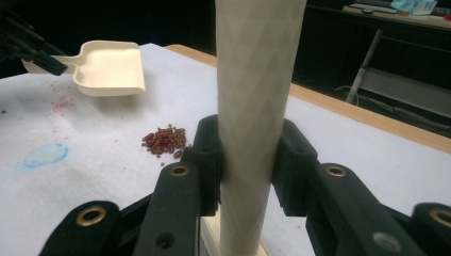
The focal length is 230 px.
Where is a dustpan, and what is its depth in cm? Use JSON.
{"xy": [109, 66], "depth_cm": 43.4}
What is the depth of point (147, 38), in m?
1.405
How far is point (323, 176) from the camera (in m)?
0.068
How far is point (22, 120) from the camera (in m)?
0.361
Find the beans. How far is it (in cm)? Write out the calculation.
Position in the image: (164, 140)
Edge pixels: (143, 138), (185, 141)
Span in the image = √((185 - 143)² + (141 - 138)²) = 42 px
Physical span ≈ 6.3 cm
Depth = focal length · physical span / span in the image = 230 · 6.3 / 42 = 34.5 cm
